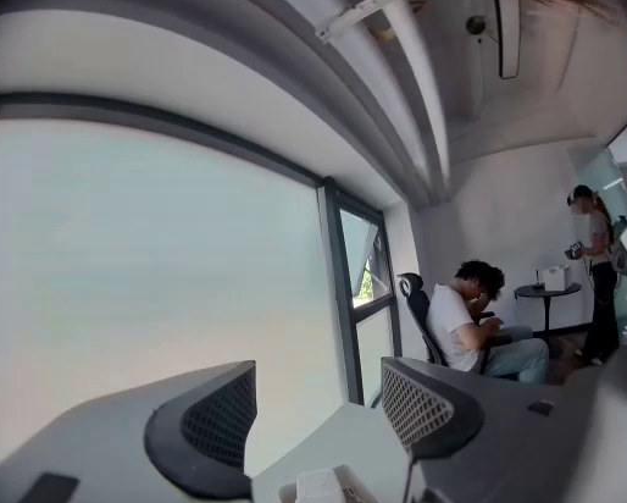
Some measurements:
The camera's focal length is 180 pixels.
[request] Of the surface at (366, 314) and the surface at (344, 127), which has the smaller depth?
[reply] The nearer one is the surface at (344, 127).
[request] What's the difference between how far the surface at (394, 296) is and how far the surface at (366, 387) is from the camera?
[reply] Roughly 476 millimeters farther from the camera.
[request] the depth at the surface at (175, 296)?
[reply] 469 millimeters or so.
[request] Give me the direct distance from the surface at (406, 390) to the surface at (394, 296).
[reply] They're about 1739 millimeters apart.
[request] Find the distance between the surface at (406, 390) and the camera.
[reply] I'd say 69 millimeters.
